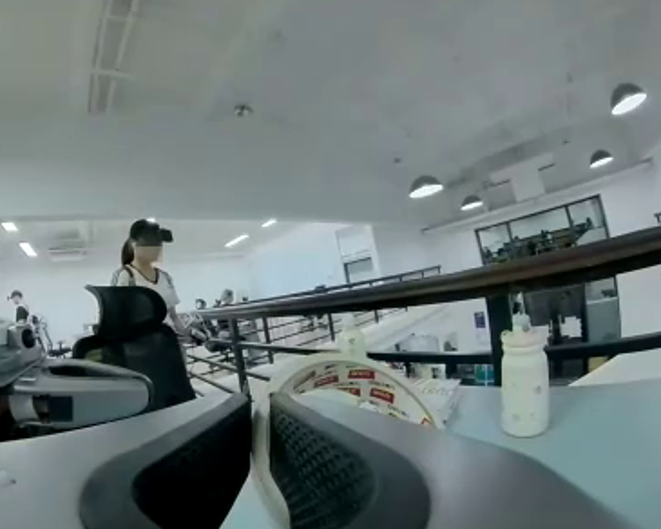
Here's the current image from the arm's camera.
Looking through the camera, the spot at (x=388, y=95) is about 3.65 metres away.
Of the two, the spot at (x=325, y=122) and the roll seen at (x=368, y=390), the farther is the spot at (x=325, y=122).
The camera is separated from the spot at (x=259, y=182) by 3.70 metres.
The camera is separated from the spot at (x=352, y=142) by 4.62 metres.
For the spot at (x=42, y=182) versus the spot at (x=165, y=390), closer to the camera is the spot at (x=165, y=390).
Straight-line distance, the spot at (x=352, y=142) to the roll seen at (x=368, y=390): 5.00 metres.
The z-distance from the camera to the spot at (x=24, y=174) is 1.63 metres.
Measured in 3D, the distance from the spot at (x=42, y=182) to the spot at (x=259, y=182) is 2.75 metres.
